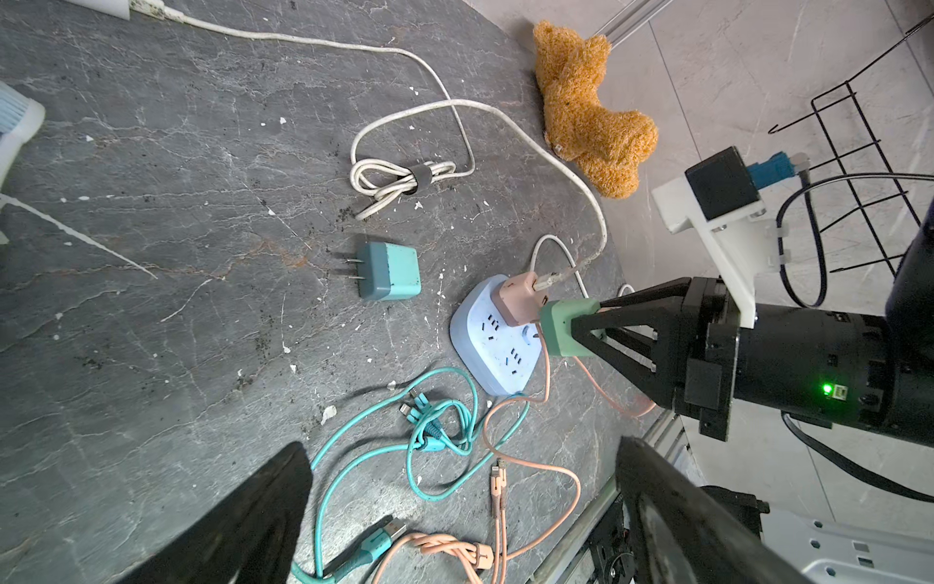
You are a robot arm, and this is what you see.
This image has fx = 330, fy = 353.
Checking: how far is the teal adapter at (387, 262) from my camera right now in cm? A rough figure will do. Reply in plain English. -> The camera is 26 cm from the teal adapter at (387, 262).
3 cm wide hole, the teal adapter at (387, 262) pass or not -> no
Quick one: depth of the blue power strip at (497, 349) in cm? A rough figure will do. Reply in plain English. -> Close to 32 cm.
